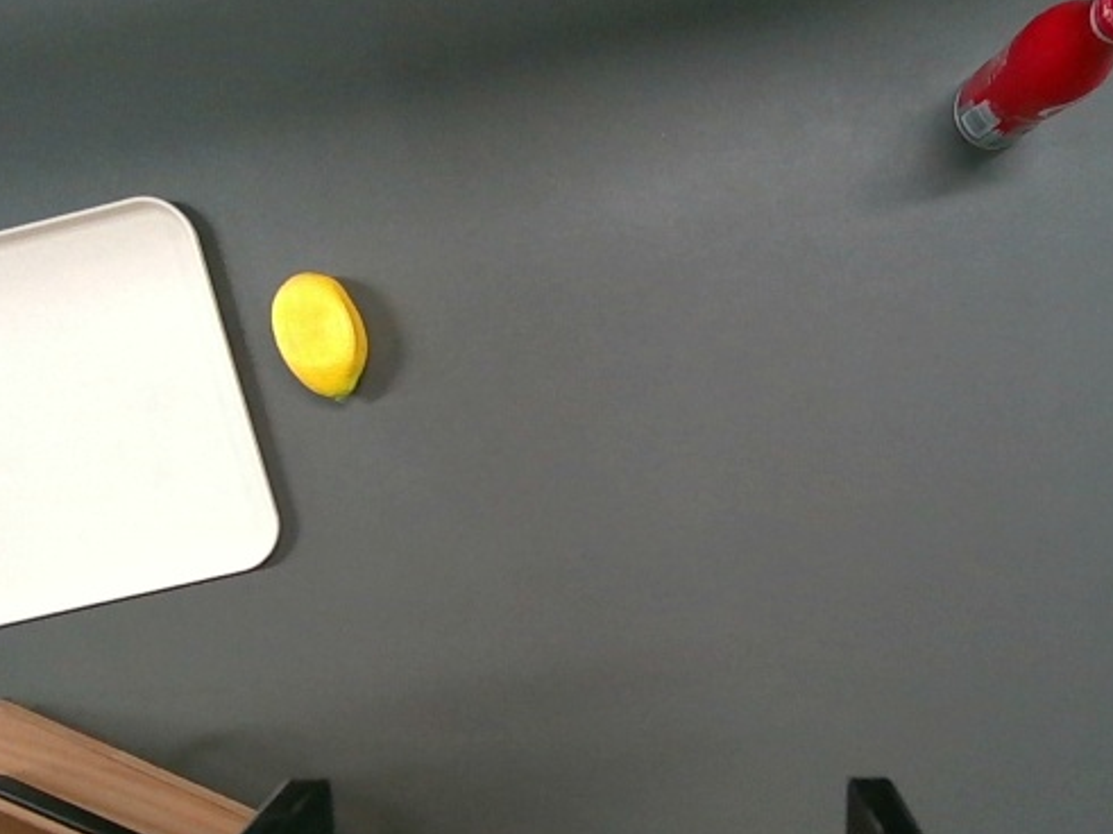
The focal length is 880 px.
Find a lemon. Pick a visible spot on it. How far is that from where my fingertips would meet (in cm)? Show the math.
Where the fingertips would meet: pixel (581, 795), depth: about 15.5 cm
Lemon: pixel (320, 336), depth: about 57.6 cm
Ahead = object depth - fingertip depth = 57.6 - 15.5 = 42.1 cm
Right of the fingertips: about -19.9 cm
Down from the fingertips: about -15.8 cm
Straight-line distance = sqrt(ahead^2 + right^2 + down^2) = sqrt(42.1^2 + (-19.9)^2 + (-15.8)^2) = 49.2 cm
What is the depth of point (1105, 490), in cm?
63.0
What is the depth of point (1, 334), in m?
0.62
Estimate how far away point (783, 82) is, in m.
0.59
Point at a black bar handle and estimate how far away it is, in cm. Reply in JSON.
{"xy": [3, 787], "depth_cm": 54.3}
